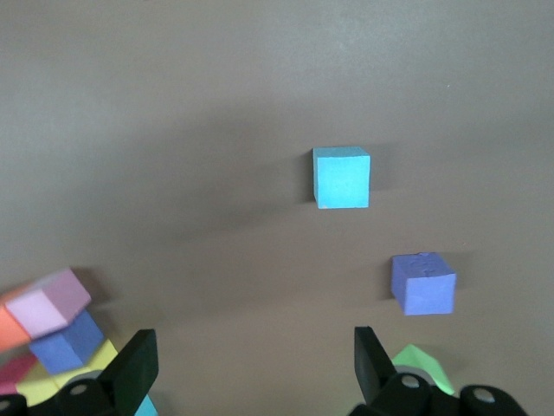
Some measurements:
The physical width of the blue block seen at <341, 168> comes out to 60 millimetres.
The blue block seen at <341, 168> and the pink block seen at <50, 303> differ in depth, and the closer of them is the blue block.
